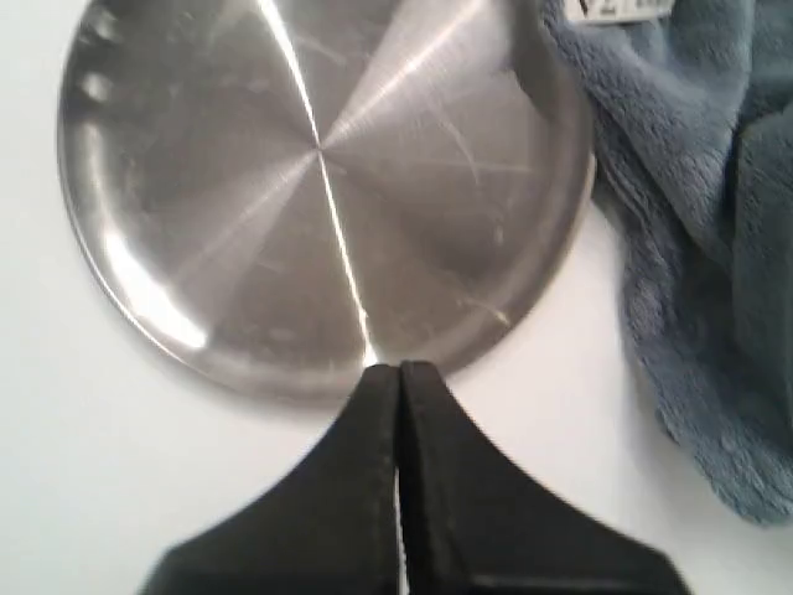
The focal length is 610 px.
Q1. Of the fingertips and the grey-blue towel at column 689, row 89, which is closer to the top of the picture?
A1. the grey-blue towel at column 689, row 89

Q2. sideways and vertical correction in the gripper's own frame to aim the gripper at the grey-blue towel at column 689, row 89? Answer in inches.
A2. 4.4 right, then 2.1 up

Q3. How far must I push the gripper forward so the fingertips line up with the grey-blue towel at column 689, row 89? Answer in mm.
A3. 145

